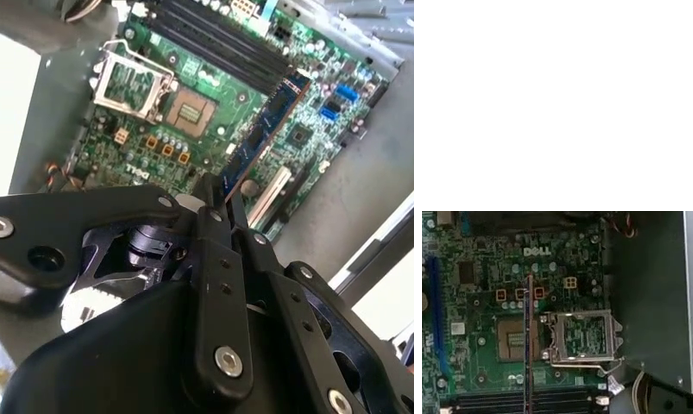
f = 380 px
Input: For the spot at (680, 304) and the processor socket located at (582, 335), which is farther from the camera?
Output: the processor socket located at (582, 335)
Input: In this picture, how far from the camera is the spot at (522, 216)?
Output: 250 millimeters
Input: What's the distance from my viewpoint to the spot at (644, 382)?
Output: 389 millimeters
